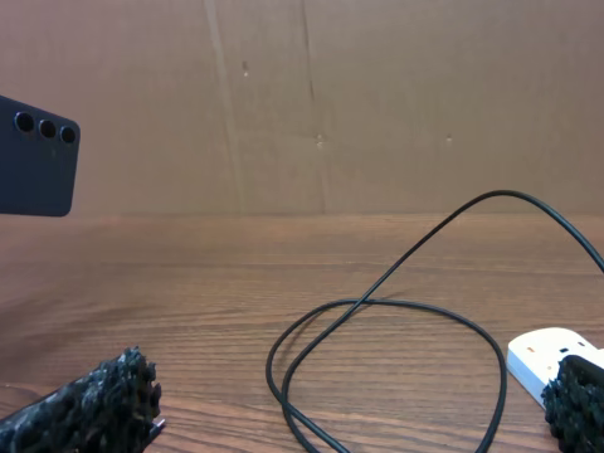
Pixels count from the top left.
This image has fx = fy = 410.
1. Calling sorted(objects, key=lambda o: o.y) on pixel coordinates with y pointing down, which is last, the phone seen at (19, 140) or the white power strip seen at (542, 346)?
the white power strip
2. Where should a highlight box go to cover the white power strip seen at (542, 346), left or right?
right
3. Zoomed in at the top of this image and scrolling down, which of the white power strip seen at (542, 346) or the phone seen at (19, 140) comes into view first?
the phone
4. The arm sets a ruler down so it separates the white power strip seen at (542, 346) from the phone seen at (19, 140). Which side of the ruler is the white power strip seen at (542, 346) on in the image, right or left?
right
